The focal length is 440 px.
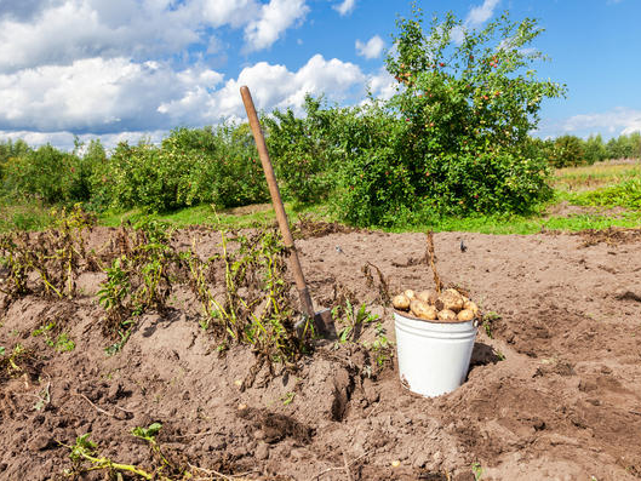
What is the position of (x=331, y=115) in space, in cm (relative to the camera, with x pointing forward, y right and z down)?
(1001, 25, -286)

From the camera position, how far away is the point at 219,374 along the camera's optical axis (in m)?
3.04

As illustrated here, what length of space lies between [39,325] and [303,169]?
821cm

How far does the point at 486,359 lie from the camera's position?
10.3 ft

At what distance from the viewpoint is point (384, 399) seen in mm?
2843

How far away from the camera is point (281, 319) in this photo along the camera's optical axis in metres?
2.81

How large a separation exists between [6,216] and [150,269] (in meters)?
10.4

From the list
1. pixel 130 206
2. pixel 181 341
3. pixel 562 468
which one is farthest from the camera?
pixel 130 206

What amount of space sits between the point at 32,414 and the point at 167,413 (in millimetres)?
773

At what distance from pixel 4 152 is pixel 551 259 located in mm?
56128

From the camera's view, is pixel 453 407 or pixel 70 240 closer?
pixel 453 407

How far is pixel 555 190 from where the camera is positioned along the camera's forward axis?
10591mm

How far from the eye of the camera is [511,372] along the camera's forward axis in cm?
281

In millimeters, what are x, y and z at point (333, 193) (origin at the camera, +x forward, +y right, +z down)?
(10448, 315, -1132)

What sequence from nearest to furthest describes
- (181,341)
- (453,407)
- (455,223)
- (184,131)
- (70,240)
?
1. (453,407)
2. (181,341)
3. (70,240)
4. (455,223)
5. (184,131)

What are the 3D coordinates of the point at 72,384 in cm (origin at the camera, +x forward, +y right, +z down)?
(299, -173, 100)

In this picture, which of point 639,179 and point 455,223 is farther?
point 639,179

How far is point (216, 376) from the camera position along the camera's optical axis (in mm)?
3036

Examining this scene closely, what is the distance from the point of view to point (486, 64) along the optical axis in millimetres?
9494

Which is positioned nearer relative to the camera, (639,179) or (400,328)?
(400,328)

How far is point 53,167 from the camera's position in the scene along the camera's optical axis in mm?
16602

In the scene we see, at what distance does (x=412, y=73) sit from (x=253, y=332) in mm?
8389

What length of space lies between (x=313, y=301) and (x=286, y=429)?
144 cm
